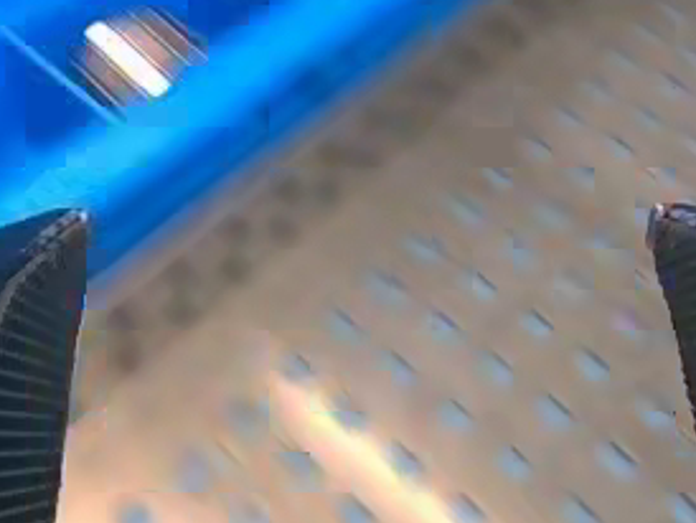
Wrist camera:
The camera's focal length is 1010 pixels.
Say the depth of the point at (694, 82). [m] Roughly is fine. 0.28 meters
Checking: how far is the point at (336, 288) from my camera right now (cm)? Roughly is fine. 23 centimeters
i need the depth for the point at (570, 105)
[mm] 274 millimeters
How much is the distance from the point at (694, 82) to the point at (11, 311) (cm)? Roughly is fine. 25 centimeters
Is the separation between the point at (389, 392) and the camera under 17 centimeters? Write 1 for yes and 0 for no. 0
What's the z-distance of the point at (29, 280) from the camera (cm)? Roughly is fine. 8 centimeters
